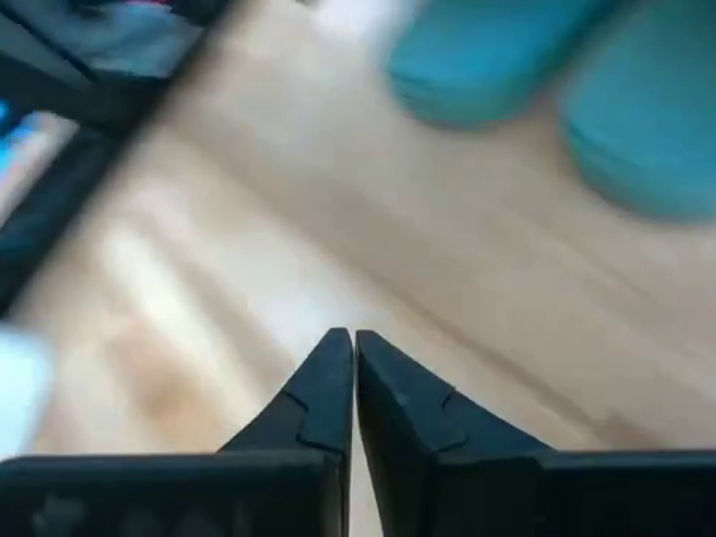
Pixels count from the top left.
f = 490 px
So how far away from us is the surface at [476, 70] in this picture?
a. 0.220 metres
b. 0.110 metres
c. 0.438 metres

a.

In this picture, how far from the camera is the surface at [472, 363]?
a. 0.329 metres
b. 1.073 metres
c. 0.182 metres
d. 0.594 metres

c.

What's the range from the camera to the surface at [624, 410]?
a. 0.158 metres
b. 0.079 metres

a.

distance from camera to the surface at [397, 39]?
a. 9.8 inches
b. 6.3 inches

a.

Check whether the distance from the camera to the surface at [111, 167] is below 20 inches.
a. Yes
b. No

a.

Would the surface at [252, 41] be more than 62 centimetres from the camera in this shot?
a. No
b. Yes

a.

